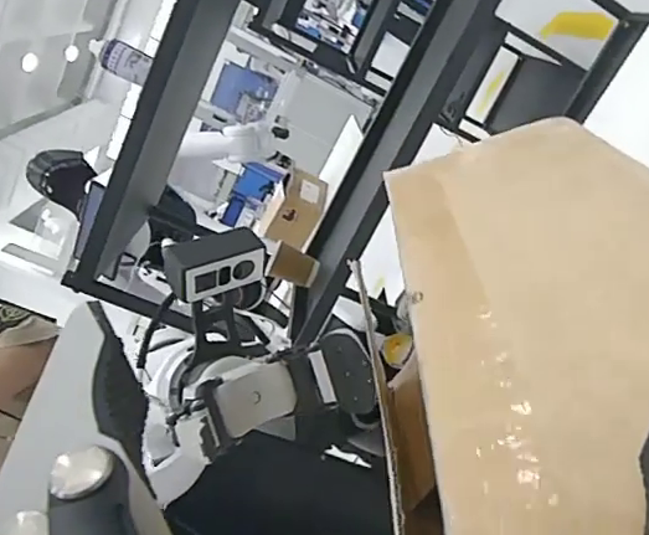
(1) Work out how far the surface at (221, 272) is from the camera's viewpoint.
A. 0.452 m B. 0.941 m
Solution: A.
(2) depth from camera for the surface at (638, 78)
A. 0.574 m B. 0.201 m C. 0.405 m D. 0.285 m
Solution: A.
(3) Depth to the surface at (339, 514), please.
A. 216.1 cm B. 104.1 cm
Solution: B.
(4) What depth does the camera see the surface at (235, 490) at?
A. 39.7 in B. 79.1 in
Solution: A.
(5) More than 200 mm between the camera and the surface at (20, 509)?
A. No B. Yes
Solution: A.
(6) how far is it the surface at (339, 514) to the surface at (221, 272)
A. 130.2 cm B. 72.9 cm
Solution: B.
